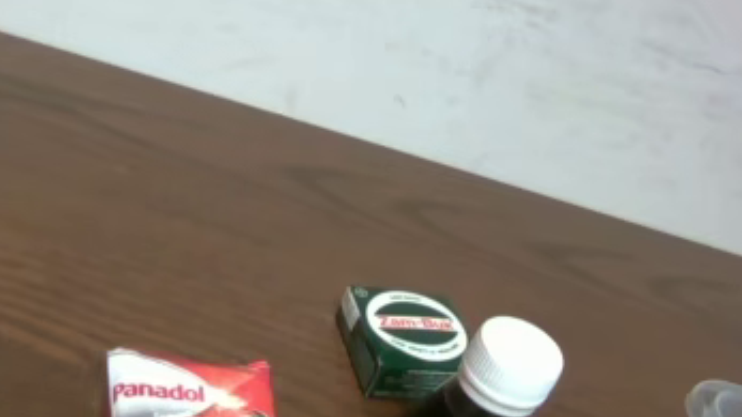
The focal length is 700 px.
How wide should I open the fingers to get around the white cap at (512, 358)? Tell me briefly. In reality, the white cap at (512, 358) is 1.2 inches wide.
Compare the depth of the white cap at (512, 358) and the small green box at (403, 332); which is closer to the camera? Answer in a sentence. Of the two, the white cap at (512, 358) and the small green box at (403, 332), the one nearest the camera is the white cap.
